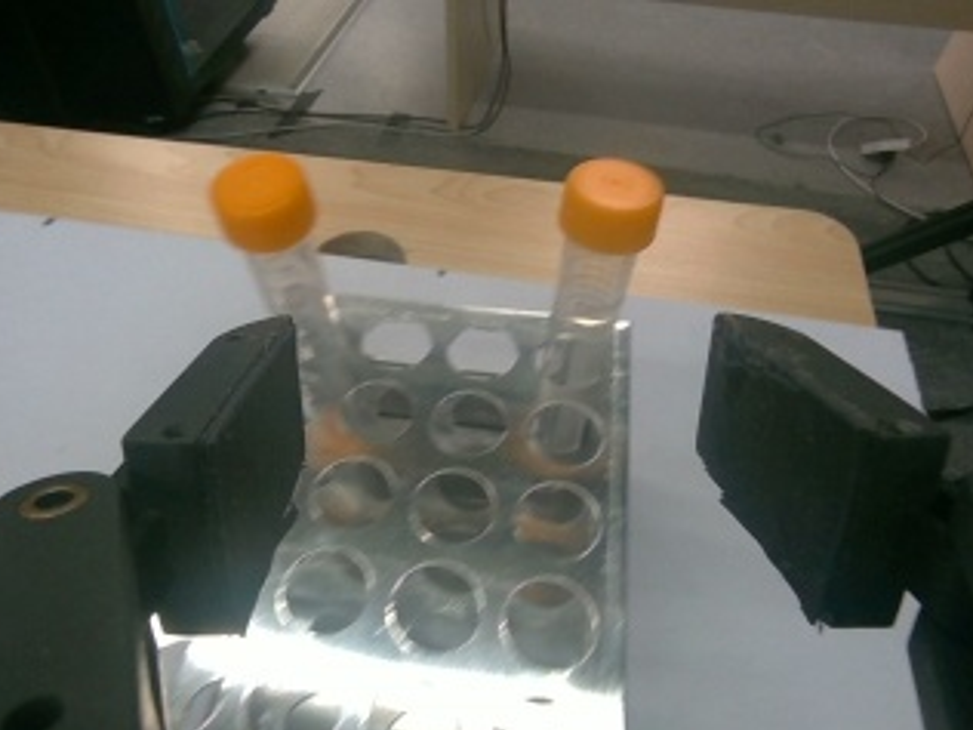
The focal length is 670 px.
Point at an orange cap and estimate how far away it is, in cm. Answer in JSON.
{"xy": [611, 204], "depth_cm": 13.6}
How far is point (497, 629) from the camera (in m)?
0.137
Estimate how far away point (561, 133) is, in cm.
159.1
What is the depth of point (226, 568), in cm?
7.5
